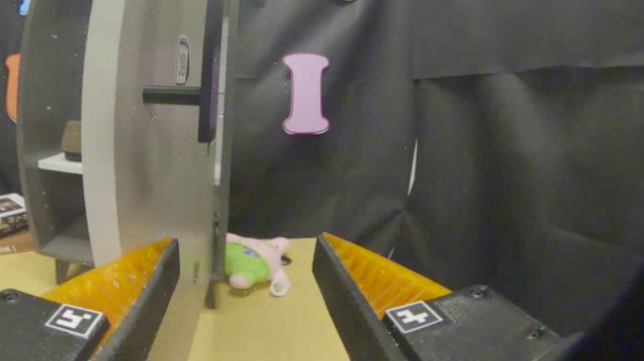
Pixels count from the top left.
Query: which is deeper the spot at x=277, y=286 or the desk at x=273, y=344
Tell me briefly.
Result: Probably the spot at x=277, y=286.
Query: Give me the range from the camera to the inner shelf at x=58, y=163. Measure in m. Answer in a sentence.
Result: I'd estimate 0.413 metres.
Query: In this image, is the spot at x=252, y=101 over 2 metres away from the camera? Write 1 for yes and 0 for no.
Result: 0
